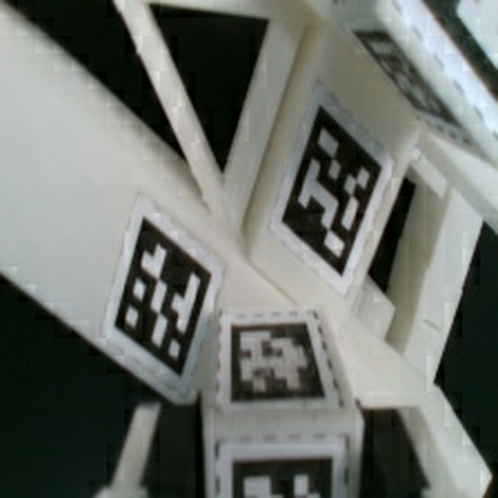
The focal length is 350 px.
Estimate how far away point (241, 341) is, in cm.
7.9
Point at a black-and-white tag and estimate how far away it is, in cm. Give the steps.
Pixel: (167, 283)
Edges: (114, 285), (210, 313)
Size in pixels = sqrt((210 - 114)**2 + (313 - 285)**2) = 100 px
Real size ~ 2.6 cm
Distance = focal length * real size / size in pixels = 350 * 2.6 / 100 = 9.1 cm
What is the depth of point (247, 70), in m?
0.179
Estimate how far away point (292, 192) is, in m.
0.093
